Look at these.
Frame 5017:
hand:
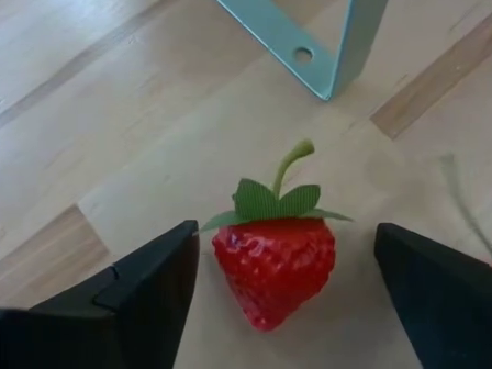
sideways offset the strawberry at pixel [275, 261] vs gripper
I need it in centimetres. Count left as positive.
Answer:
0.6
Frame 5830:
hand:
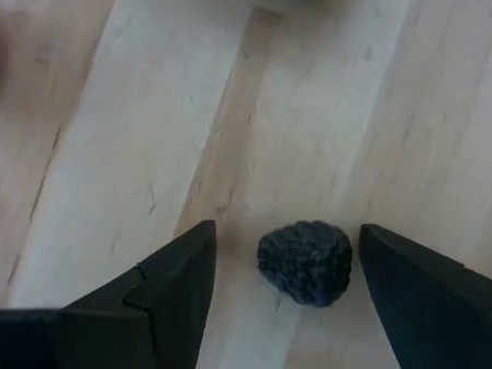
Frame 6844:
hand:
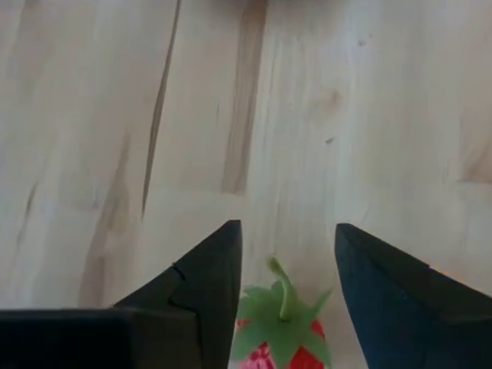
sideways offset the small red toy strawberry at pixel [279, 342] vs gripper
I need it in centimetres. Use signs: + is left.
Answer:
0.3
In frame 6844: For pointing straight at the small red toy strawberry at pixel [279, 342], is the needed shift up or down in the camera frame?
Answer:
down
